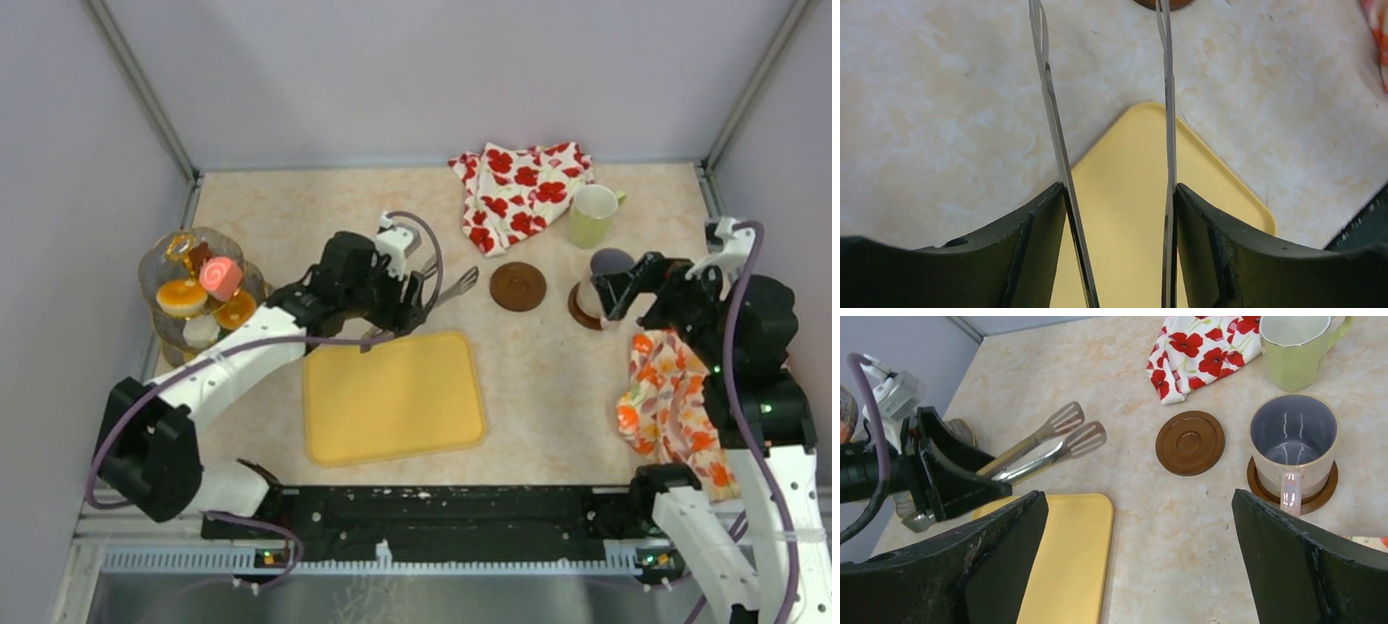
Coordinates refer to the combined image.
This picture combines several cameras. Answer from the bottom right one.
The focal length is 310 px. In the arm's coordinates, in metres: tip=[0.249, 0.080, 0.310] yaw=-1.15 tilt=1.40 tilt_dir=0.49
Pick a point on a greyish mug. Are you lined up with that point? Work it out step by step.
Greyish mug: at (1294, 446)
Where the gripper would land if lowered vertically: (1233, 578)
Gap right in the picture ~ 0.104 m
Gap up in the picture ~ 0.156 m
Picture right, in the arm's axes = (cos(yaw), sin(yaw)) = (cos(-1.15), sin(-1.15)) = (0.408, -0.913)
Picture up, in the arm's axes = (-sin(yaw), cos(yaw)) = (0.913, 0.408)
Move = gap right * picture right + gap up * picture up = 0.104 * (0.408, -0.913) + 0.156 * (0.913, 0.408) = (0.185, -0.031) m
Target = tip + move = (0.249, 0.080) + (0.185, -0.031) = (0.434, 0.049) m
Length of the move = sqrt(0.185**2 + (-0.031)**2) = 0.188 m
Lined up (within 0.02 m)? 0.188 >= 0.02, so no
